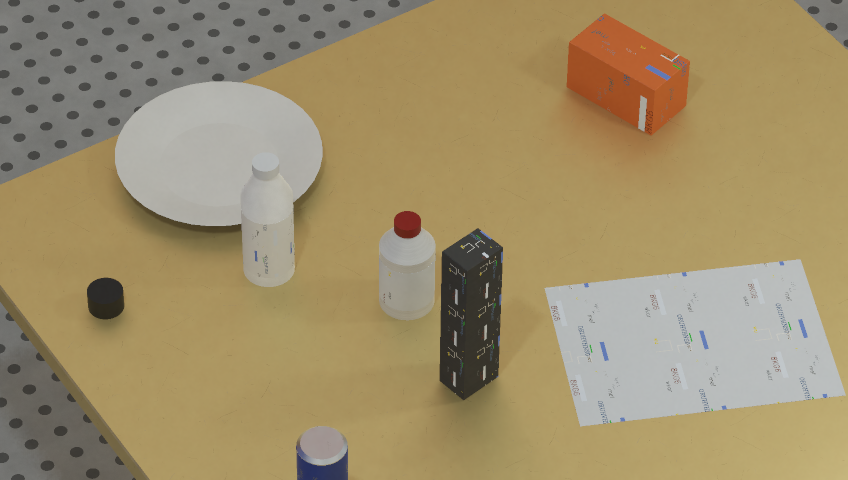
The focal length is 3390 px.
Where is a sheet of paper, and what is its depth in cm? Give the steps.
Position in the image: (692, 342)
Edge pixels: (562, 357), (822, 326)
Size in pixels = √((822 − 562)² + (357 − 326)²) = 262 px
True size ≈ 29.6 cm
Depth = focal length × true size / size in pixels = 3390 × 29.6 / 262 = 383.0 cm
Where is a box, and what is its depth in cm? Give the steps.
Position in the image: (627, 74)
Edge pixels: (570, 41), (684, 106)
Size in pixels = √((684 − 570)² + (106 − 41)²) = 131 px
True size ≈ 15.8 cm
Depth = focal length × true size / size in pixels = 3390 × 15.8 / 131 = 408.9 cm
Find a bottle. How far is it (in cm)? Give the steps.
Position in the image: (267, 224)
Edge pixels: (241, 220), (293, 218)
Size in pixels = √((293 − 241)² + (220 − 218)²) = 52 px
True size ≈ 5.8 cm
Depth = focal length × true size / size in pixels = 3390 × 5.8 / 52 = 378.1 cm
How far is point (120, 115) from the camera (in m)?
4.968
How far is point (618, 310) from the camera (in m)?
3.804
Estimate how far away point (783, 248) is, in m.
3.874
